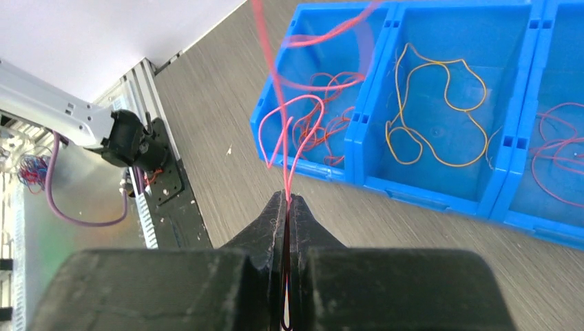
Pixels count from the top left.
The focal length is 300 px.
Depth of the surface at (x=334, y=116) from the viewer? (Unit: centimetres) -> That's 49.0cm.
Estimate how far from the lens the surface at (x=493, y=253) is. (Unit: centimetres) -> Estimated at 35.1cm.
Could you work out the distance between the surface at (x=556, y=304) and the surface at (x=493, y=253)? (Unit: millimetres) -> About 71mm.
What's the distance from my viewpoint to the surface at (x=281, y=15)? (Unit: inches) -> The depth is 24.4in.
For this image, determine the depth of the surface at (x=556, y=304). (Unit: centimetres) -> Roughly 31.6cm.
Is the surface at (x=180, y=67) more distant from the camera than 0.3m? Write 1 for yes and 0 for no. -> 1
